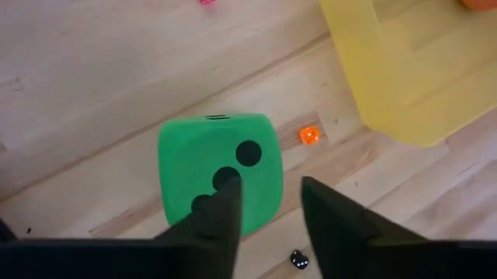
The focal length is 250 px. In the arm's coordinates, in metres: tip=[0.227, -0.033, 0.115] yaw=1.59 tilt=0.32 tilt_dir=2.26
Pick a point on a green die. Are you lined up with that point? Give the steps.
Green die: at (214, 146)
Going straight down, the gripper lands at: (247, 161)
Error right in the picture ≈ -0.020 m
Error up in the picture ≈ 0.009 m
Picture right, in the arm's axes = (cos(yaw), sin(yaw)) = (cos(1.59), sin(1.59)) = (-0.019, 1.000)
Picture up, in the arm's axes = (-sin(yaw), cos(yaw)) = (-1.000, -0.019)
Move = error right * picture right + error up * picture up = -0.020 * (-0.019, 1.000) + 0.009 * (-1.000, -0.019) = (-0.009, -0.020) m
Goal = tip + move = (0.227, -0.033) + (-0.009, -0.020) = (0.218, -0.053) m
Length of the move = sqrt((-0.009)^2 + (-0.020)^2) = 0.022 m
Lined up (within 0.02 m)? 0.022 >= 0.02, so no
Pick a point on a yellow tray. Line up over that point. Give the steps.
Yellow tray: at (416, 45)
Going straight down, the gripper lands at: (247, 161)
Error right in the picture ≈ 0.209 m
Error up in the picture ≈ 0.098 m
Picture right, in the arm's axes = (cos(yaw), sin(yaw)) = (cos(1.59), sin(1.59)) = (-0.019, 1.000)
Picture up, in the arm's axes = (-sin(yaw), cos(yaw)) = (-1.000, -0.019)
Move = error right * picture right + error up * picture up = 0.209 * (-0.019, 1.000) + 0.098 * (-1.000, -0.019) = (-0.102, 0.207) m
Goal = tip + move = (0.227, -0.033) + (-0.102, 0.207) = (0.125, 0.174) m
Length of the move = sqrt((-0.102)^2 + 0.207^2) = 0.231 m
Lined up before moving (within 0.02 m)? 0.231 >= 0.02, so no
